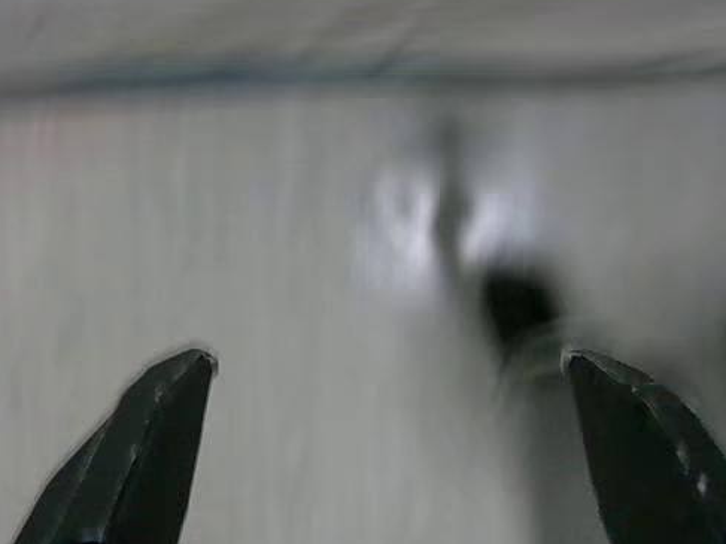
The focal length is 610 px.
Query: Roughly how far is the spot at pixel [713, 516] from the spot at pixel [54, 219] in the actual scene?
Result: The distance separating the spot at pixel [713, 516] and the spot at pixel [54, 219] is roughly 850 mm.
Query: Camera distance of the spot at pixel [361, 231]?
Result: The z-distance from the camera to the spot at pixel [361, 231] is 682 mm.
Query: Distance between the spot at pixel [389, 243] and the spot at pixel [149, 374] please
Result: The distance of the spot at pixel [389, 243] from the spot at pixel [149, 374] is about 587 mm.
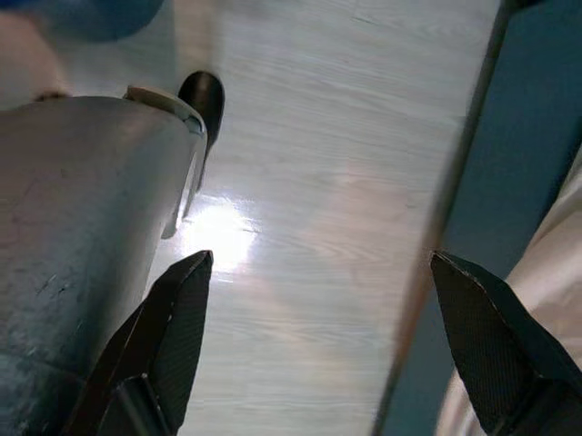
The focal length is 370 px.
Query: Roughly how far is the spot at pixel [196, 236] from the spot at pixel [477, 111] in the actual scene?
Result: The distance separating the spot at pixel [196, 236] and the spot at pixel [477, 111] is roughly 533 mm.
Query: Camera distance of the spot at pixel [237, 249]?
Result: The z-distance from the camera to the spot at pixel [237, 249] is 622 mm.
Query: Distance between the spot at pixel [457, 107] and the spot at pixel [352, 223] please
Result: The distance of the spot at pixel [457, 107] from the spot at pixel [352, 223] is about 271 mm.
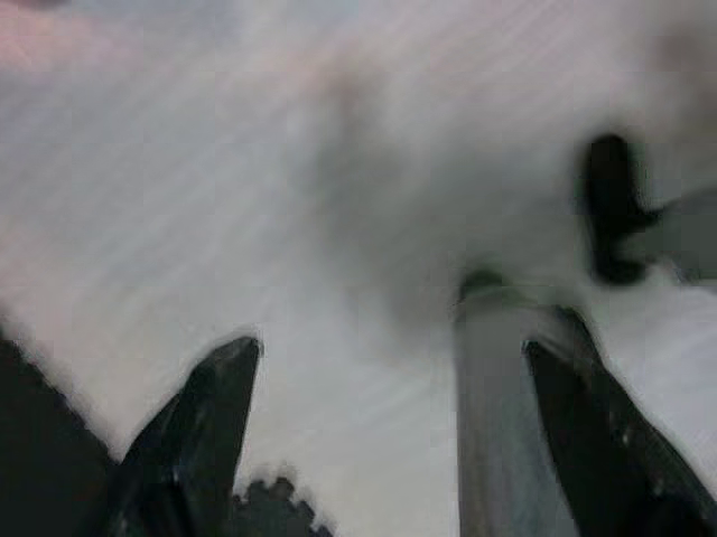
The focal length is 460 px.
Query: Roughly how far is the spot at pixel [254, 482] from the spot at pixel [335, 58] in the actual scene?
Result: The distance separating the spot at pixel [254, 482] and the spot at pixel [335, 58] is roughly 626 mm.
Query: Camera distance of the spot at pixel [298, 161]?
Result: The z-distance from the camera to the spot at pixel [298, 161] is 591 mm.
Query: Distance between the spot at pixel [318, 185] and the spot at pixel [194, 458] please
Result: The distance of the spot at pixel [318, 185] from the spot at pixel [194, 458] is about 538 mm.
